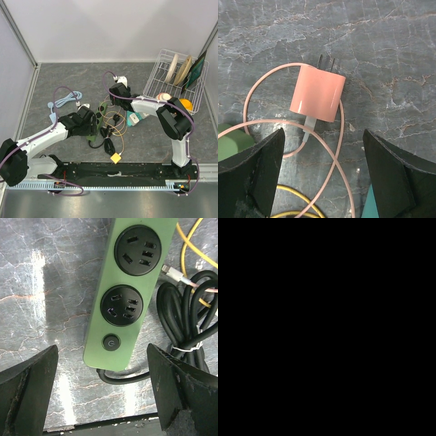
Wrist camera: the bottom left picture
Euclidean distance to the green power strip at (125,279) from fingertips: 6.1 centimeters.
